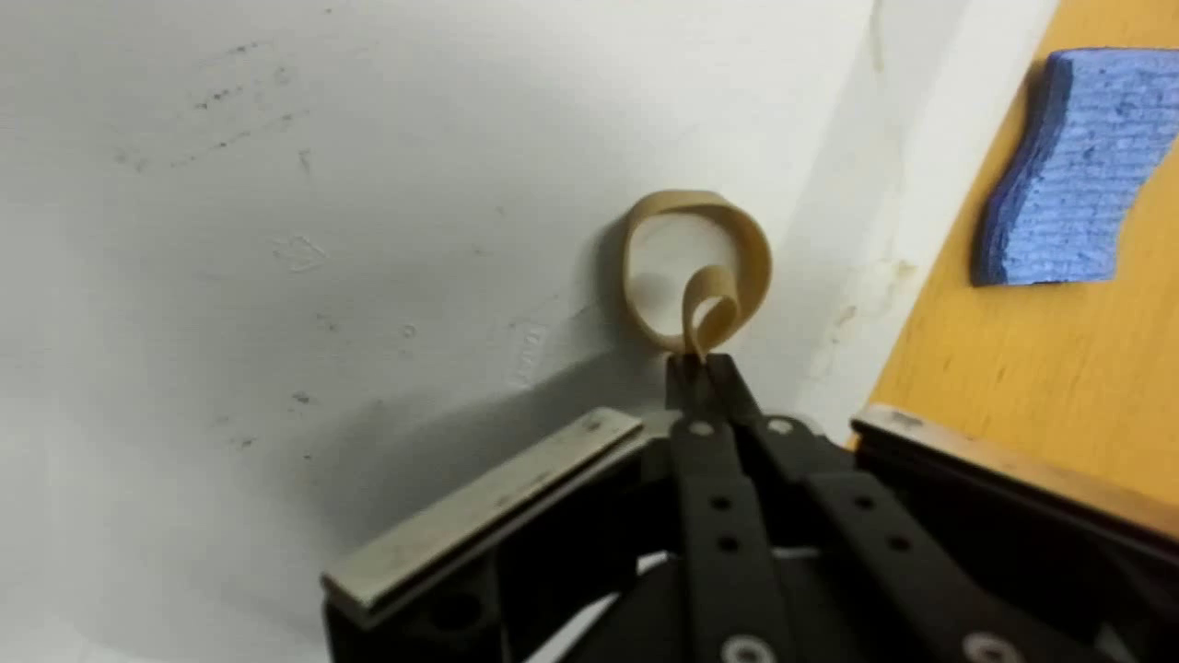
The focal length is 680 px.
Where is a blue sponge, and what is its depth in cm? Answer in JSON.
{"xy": [1077, 176], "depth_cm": 32.0}
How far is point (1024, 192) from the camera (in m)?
0.321
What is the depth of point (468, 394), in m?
0.197
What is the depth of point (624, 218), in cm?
17.9
